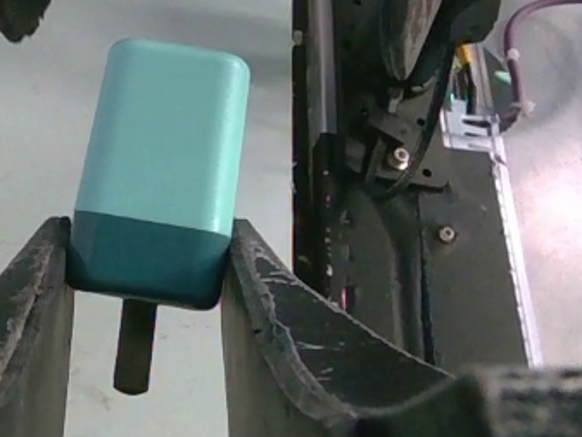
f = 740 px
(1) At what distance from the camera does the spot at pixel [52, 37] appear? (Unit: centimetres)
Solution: 46.5 cm
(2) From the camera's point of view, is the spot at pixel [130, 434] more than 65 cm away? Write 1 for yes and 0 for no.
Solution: 0
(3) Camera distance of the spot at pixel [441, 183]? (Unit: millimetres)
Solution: 496 mm
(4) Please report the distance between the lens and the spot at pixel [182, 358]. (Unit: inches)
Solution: 15.5 in
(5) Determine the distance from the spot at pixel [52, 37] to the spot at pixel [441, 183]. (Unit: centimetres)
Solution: 27.0 cm
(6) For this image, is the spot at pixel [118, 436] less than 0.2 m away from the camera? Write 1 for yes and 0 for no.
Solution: 0
